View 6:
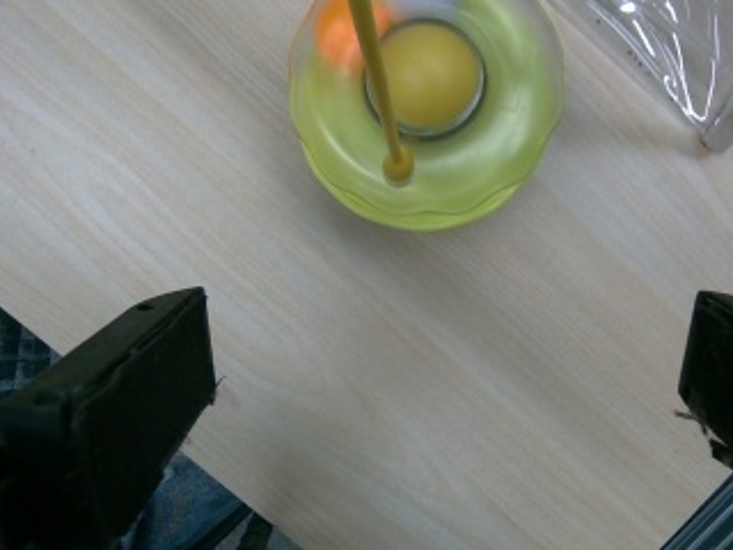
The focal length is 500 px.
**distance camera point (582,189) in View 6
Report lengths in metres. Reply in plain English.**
0.206 metres.

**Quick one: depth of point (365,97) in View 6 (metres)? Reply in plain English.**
Maybe 0.151 metres.

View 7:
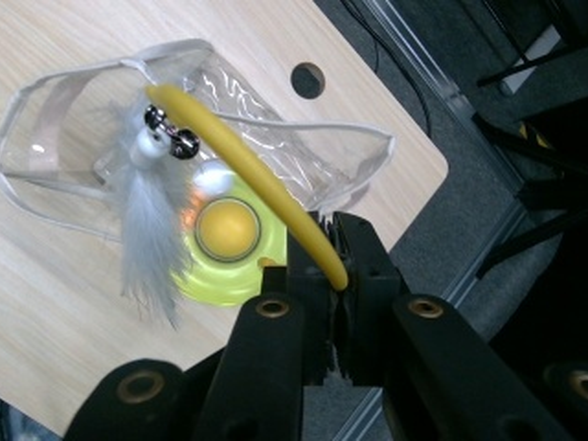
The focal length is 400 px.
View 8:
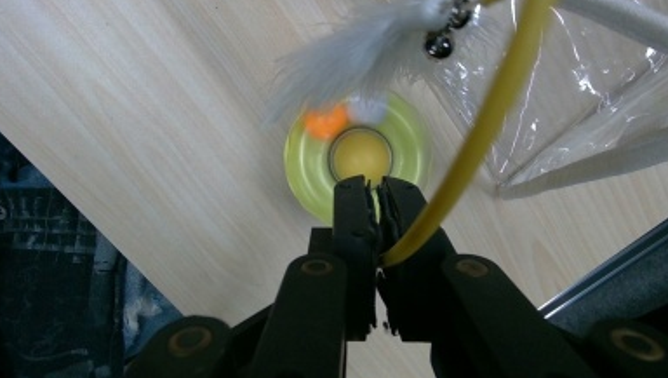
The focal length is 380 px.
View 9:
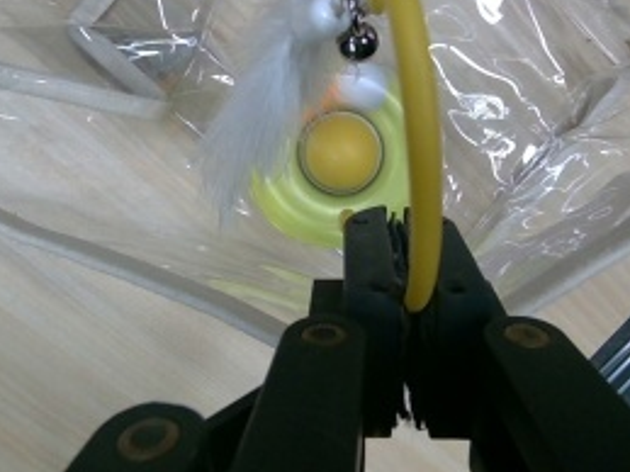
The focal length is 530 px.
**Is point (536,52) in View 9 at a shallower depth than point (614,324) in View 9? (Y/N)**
Y

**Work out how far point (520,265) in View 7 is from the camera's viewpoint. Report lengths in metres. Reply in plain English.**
The camera is 1.554 metres from point (520,265) in View 7.

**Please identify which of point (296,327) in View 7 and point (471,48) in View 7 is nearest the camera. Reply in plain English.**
point (296,327) in View 7

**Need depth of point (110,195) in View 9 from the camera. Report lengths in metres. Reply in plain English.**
Maybe 0.286 metres.

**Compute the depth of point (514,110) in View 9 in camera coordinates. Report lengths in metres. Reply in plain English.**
Around 0.298 metres.

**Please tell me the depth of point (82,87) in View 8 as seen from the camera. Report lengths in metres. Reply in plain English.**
The camera is 0.240 metres from point (82,87) in View 8.

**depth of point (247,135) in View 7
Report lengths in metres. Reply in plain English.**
Roughly 0.511 metres.

